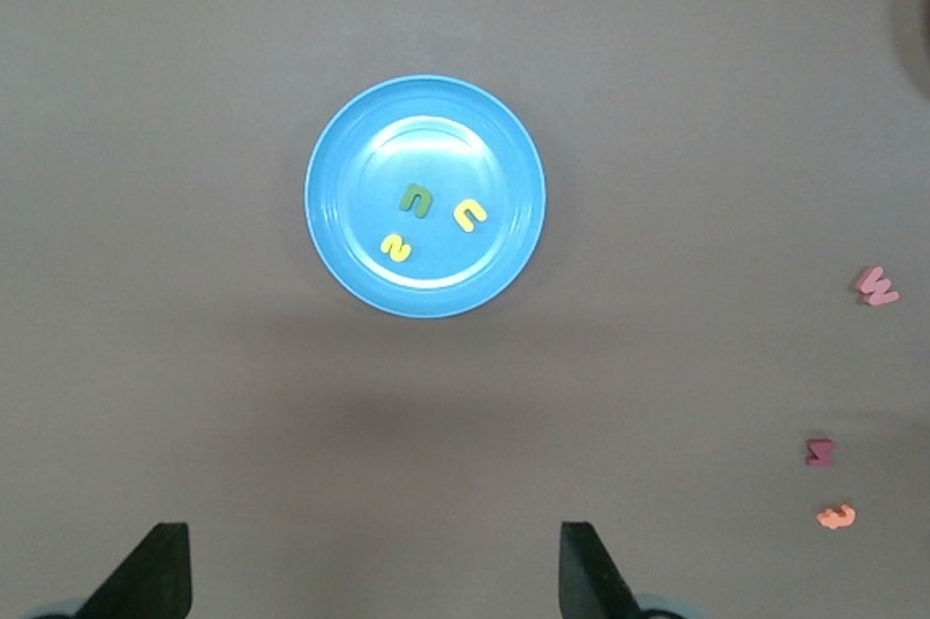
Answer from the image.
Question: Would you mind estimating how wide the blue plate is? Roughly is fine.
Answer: Something like 8 inches.

